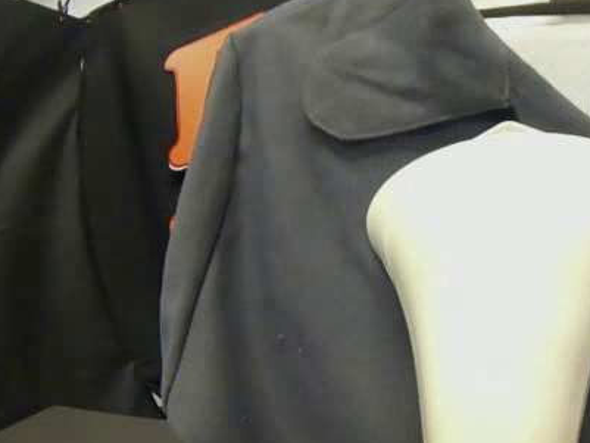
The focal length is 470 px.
> Based on this photo, what's the distance between point (214, 46) and the white garment steamer seen at (509, 312), in millimeters?
1058 mm
> Work out how far the white garment steamer seen at (509, 312) is from the camera's viewpoint. [millimeters]
100 mm
> What distance separates point (561, 402) from the camera, in millimeters?
89 mm
> Depth estimate for point (183, 311), please. [millimeters]
214 mm
> Quick one: depth of point (214, 46), in millimeters?
1008 mm
> camera to point (346, 367) distance pls
[millimeters]
189 mm
> which is nearer, point (292, 377) or point (296, 12)
Point (292, 377)
